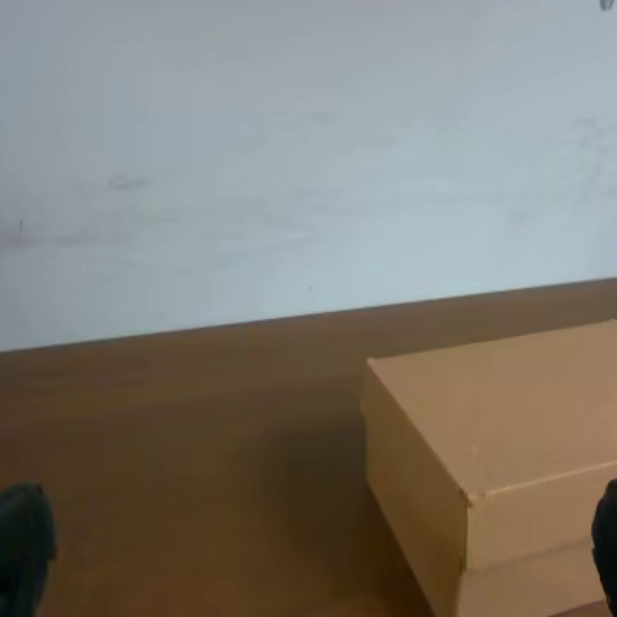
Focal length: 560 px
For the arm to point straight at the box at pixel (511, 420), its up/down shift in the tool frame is 11 cm down.
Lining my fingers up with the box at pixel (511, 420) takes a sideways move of 10 cm right.
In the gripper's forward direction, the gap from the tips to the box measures 17 cm.
